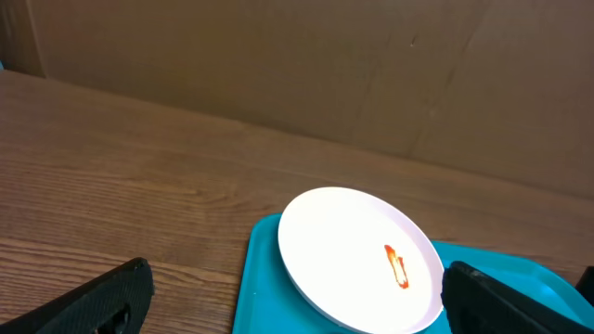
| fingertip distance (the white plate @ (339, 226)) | 28 centimetres |
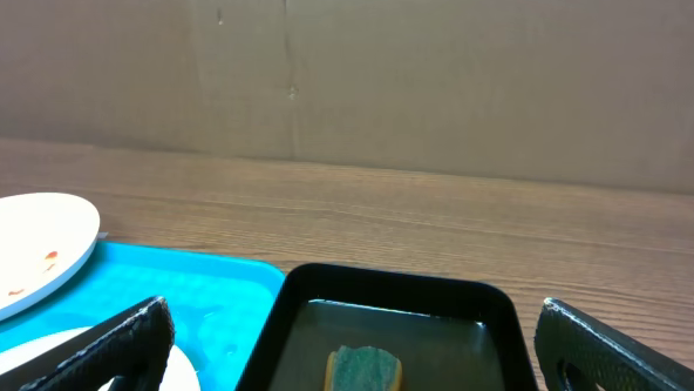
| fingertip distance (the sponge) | 19 centimetres |
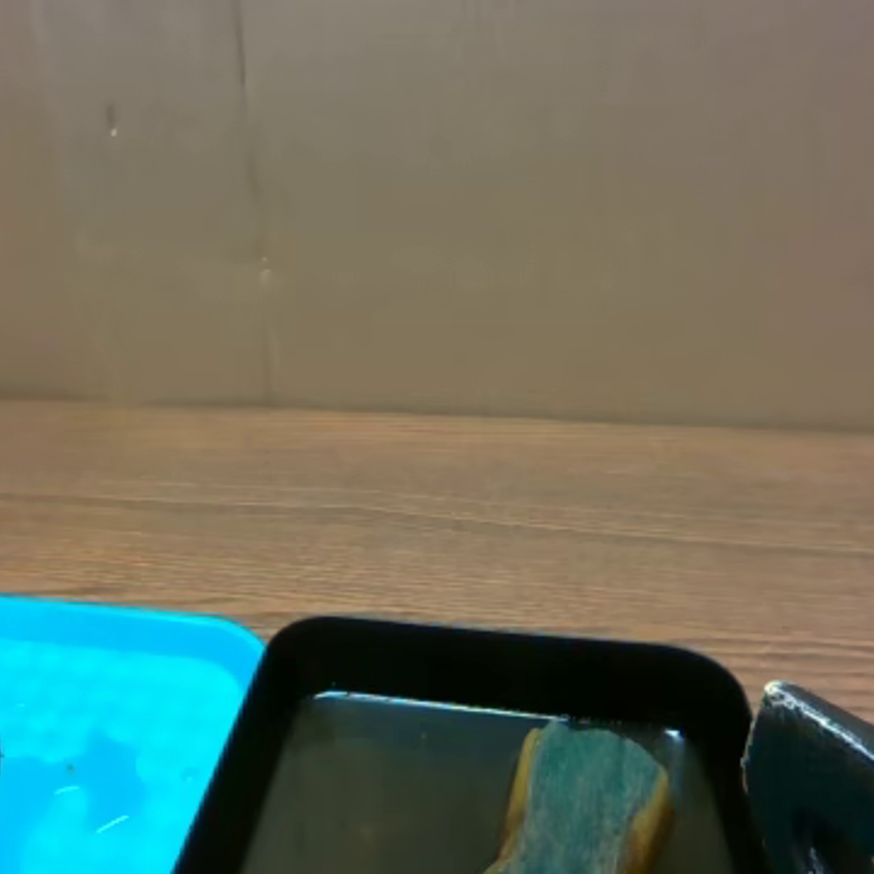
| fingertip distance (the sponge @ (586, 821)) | 21 centimetres |
